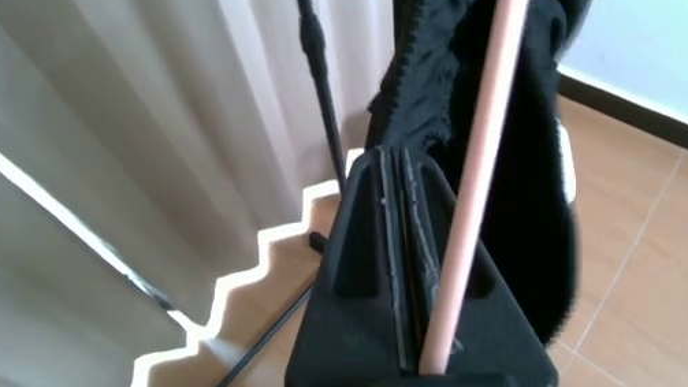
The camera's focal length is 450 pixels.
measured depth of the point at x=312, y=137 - 120.6 centimeters.
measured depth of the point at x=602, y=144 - 146.0 centimeters.
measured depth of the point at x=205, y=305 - 120.2 centimeters.
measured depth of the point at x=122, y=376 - 108.9 centimeters.
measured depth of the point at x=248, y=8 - 84.1 centimeters.
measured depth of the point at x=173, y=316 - 112.5 centimeters.
